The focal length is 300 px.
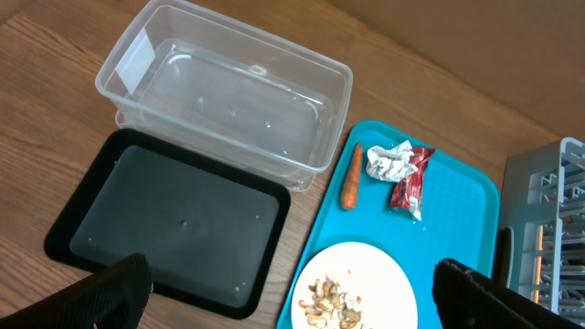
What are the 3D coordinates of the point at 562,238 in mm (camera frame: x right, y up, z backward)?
(448, -122, -490)

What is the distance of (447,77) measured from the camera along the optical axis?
64.2cm

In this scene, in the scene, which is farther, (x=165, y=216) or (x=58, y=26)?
(x=58, y=26)

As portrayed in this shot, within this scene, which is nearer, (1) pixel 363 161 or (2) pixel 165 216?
(2) pixel 165 216

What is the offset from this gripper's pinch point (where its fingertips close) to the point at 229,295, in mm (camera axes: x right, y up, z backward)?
(-87, -144, -309)

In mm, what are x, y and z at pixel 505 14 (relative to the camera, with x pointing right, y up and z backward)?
(364, 262, -507)

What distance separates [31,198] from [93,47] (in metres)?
0.254

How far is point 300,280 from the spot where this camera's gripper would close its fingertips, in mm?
350

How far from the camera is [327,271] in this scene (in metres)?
0.440

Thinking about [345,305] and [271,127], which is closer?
[345,305]

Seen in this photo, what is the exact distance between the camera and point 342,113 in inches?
16.86

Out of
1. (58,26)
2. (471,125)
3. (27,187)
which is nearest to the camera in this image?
(27,187)

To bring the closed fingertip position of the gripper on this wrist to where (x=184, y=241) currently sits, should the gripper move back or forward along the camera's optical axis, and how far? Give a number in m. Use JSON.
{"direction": "forward", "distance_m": 0.320}

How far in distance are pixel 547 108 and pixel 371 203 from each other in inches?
17.84

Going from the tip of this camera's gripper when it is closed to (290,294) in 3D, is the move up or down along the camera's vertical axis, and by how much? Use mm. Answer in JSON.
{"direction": "down", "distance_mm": 146}

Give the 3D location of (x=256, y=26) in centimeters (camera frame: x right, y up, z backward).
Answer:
(-7.3, 27.3, -57.6)

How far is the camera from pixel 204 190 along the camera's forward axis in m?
0.444

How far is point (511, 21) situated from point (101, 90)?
2.162 ft

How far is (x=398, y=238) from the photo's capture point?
0.489 meters

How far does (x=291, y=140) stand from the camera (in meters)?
0.505

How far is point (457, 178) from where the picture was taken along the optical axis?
55.6 cm

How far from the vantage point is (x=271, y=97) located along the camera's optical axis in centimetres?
52.4

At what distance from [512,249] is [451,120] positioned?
26.2cm

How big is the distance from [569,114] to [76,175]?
0.900 meters

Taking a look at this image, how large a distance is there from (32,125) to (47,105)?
3.6 centimetres

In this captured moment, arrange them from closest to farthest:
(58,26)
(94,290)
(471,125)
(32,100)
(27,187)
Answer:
1. (94,290)
2. (27,187)
3. (32,100)
4. (58,26)
5. (471,125)

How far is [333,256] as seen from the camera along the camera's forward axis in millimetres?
447
